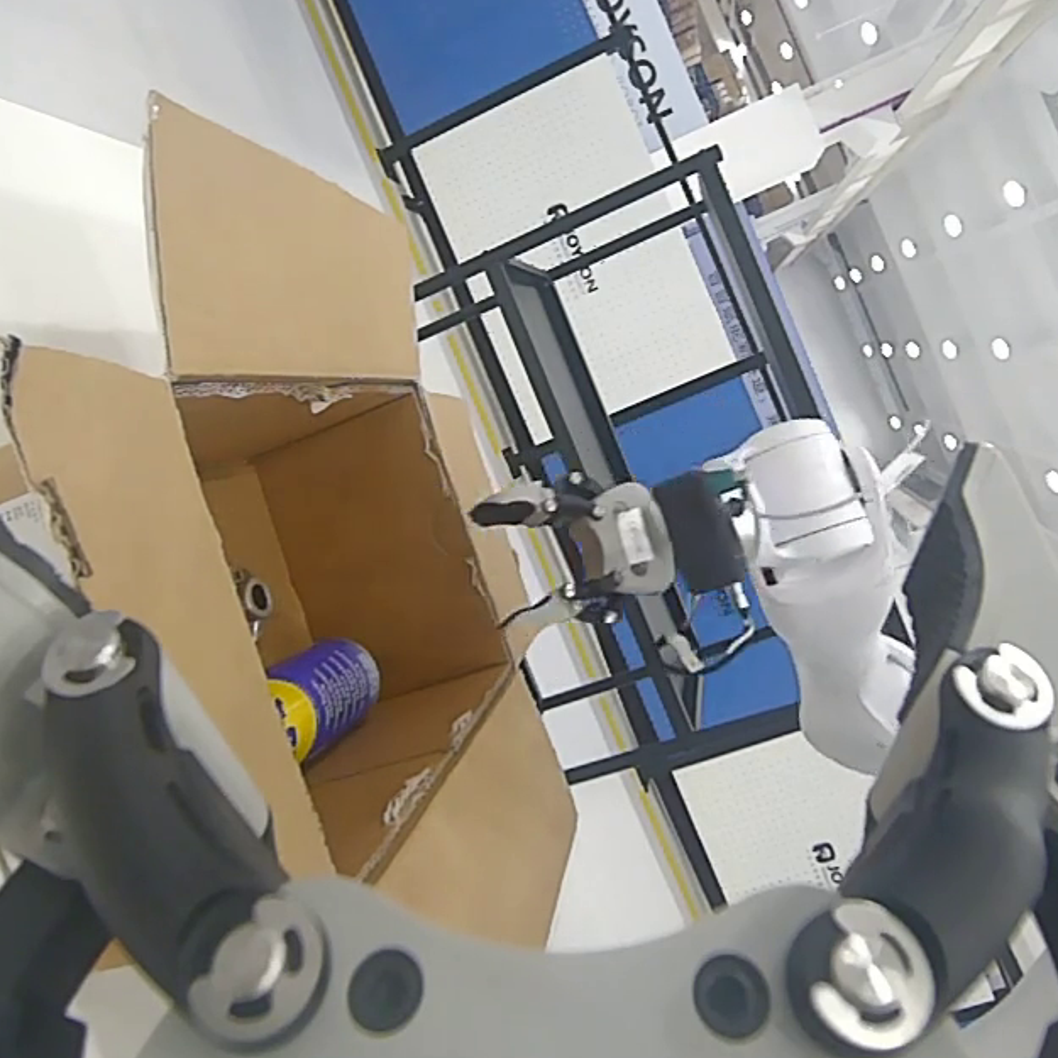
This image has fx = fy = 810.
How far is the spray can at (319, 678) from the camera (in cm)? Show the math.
Physical size ≈ 6.2 cm
Edges: (305, 649), (346, 732)
Apparent size = sqrt((346 - 305)^2 + (732 - 649)^2) = 93 px
Distance from the camera = focal length * physical size / apparent size = 810 * 6.2 / 93 = 54.0 cm
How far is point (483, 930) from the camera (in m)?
0.405
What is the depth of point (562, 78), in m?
3.293
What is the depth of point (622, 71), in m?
3.324
